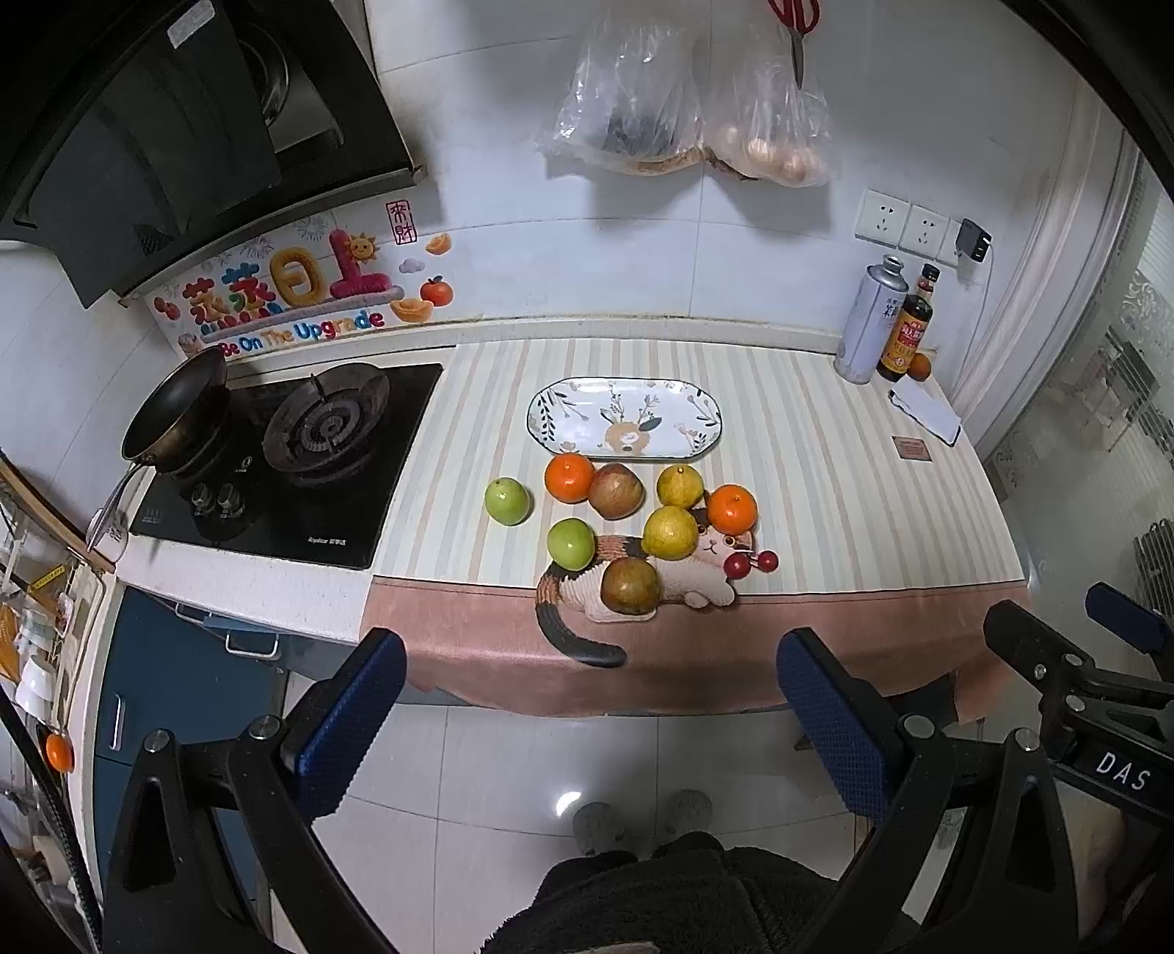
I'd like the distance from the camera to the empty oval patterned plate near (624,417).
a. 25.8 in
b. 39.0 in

a

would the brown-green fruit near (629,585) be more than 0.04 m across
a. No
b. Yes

b

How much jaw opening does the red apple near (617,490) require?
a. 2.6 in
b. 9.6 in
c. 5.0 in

a

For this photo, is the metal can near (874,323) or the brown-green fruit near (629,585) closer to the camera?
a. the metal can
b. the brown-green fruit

b

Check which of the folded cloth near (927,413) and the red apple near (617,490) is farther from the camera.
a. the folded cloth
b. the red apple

a

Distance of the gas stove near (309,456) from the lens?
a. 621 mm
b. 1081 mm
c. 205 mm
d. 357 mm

a

